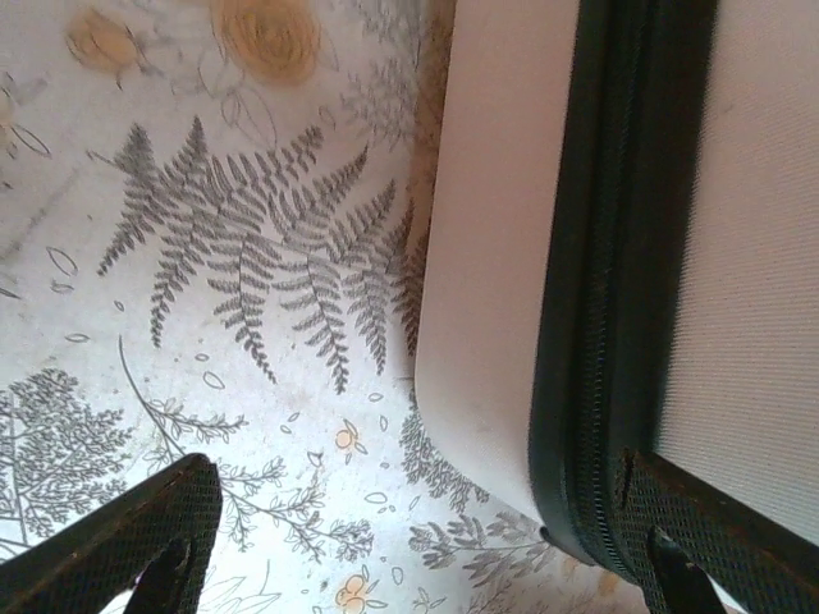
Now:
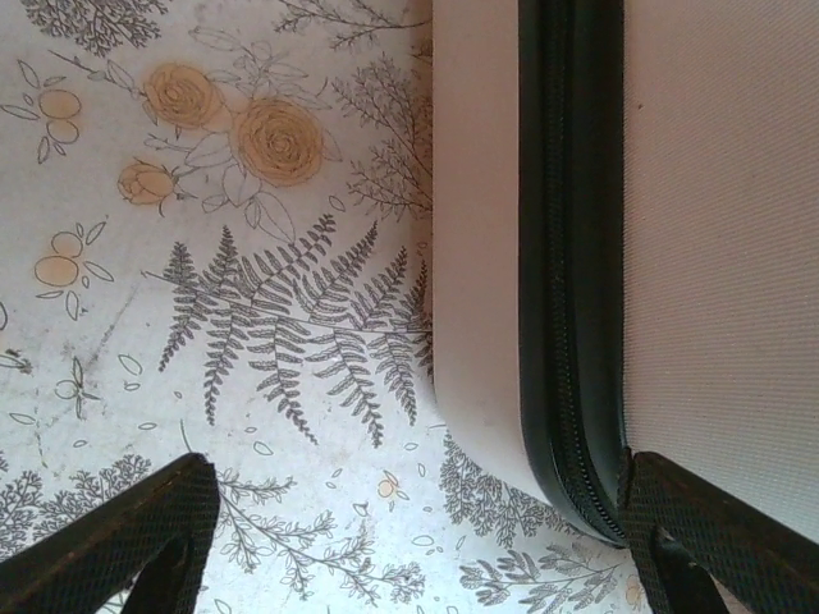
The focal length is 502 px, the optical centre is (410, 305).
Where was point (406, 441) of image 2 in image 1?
[371, 391]
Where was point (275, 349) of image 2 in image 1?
[240, 270]
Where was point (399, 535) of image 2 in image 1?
[353, 490]
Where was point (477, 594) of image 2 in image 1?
[424, 556]
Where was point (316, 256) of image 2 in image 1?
[298, 172]
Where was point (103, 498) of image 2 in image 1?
[11, 419]
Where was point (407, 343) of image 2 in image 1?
[384, 285]
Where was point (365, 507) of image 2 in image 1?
[320, 457]
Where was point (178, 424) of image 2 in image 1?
[116, 340]
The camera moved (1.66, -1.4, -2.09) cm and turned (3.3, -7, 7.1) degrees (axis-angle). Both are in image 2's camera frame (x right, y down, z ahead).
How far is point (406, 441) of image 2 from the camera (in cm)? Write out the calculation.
Match in image 1: (371, 391)
Lens distortion: small
Without the rotation = (371, 391) rotated by (-3.3, 7, -7.1) degrees = (445, 421)
Parallax in x = 445 - 406 = 39 px
Pixels from centre = 445 - 410 = 35 px
Depth = (focal length * move right - pixels from centre * move ahead) / parallax = (502 * 1.66 - 35 * (-2.09)) / 39 = (833.32 - (-73.15)) / 39 = 906.47 / 39 = 23.2 cm
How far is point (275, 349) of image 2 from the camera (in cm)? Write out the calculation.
Match in image 1: (240, 270)
Lens distortion: small
Without the rotation = (240, 270) rotated by (-3.3, 7, -7.1) degrees = (305, 316)
Parallax in y = 316 - 349 = -33 px
Pixels from centre = 316 - 305 = 11 px
Depth = (focal length * move down - pixels from centre * move ahead) / parallax = (502 * (-1.4) - 11 * (-2.09)) / (-33) = (-702.8 - (-22.99)) / (-33) = -679.81 / (-33) = 20.6 cm
